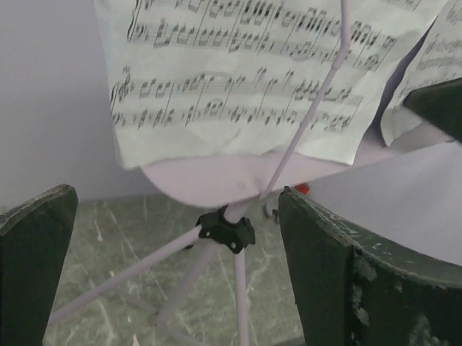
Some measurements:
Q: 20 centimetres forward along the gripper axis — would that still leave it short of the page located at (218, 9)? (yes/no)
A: No.
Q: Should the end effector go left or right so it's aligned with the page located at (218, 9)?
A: Right.
